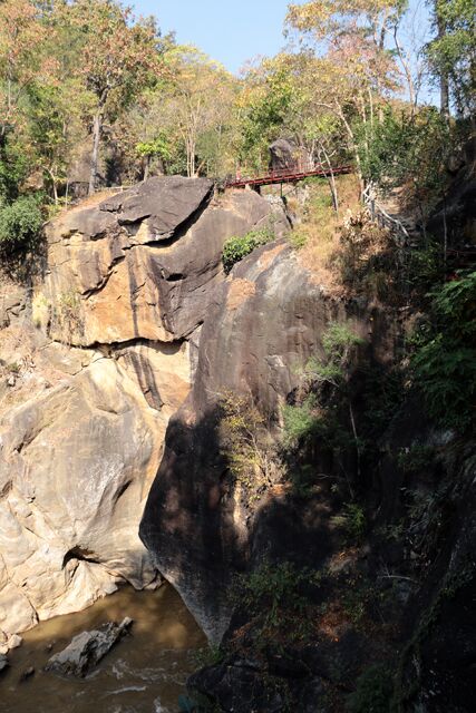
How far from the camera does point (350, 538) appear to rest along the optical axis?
11.9m

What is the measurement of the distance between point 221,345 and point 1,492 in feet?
32.9

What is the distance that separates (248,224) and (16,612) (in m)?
16.8

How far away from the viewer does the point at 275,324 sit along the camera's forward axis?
50.9ft

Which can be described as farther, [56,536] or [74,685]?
[56,536]

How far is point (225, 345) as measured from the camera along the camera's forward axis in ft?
54.1

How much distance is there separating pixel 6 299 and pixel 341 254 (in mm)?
15980

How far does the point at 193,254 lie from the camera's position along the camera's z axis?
67.5 feet

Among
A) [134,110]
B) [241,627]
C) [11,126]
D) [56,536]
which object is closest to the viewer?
[241,627]

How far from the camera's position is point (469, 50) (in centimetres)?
1407

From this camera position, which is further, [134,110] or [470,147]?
[134,110]

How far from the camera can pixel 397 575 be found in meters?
9.31

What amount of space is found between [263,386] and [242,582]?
18.3 feet

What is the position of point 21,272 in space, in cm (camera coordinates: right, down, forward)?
(-986, -384, 2383)

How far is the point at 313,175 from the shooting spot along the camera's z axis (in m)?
21.4

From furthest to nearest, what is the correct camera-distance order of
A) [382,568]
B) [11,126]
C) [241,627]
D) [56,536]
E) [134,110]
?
1. [134,110]
2. [11,126]
3. [56,536]
4. [241,627]
5. [382,568]

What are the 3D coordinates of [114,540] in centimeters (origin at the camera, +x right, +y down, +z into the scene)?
(-463, 690, 1953)

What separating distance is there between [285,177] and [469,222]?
34.5ft

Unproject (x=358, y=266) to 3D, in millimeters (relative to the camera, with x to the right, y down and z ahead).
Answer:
(3372, -2514, 14633)

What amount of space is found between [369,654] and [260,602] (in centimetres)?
311

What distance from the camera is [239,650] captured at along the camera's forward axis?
35.9ft

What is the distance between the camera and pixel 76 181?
29.4 meters

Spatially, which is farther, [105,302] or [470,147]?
[105,302]
